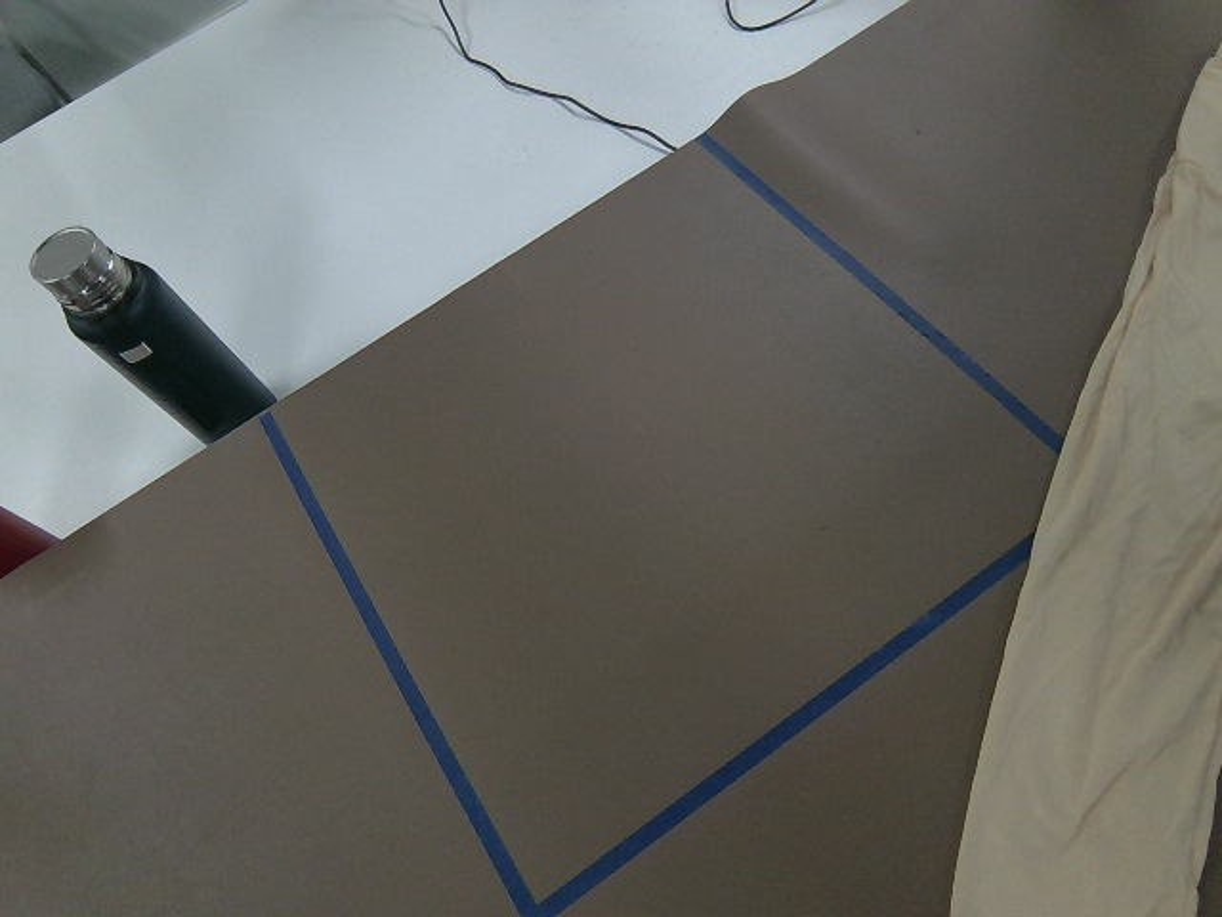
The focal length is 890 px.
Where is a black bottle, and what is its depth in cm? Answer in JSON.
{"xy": [121, 306], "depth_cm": 60.1}
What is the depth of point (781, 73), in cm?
87.2
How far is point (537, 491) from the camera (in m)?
0.581
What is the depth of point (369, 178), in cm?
90.8
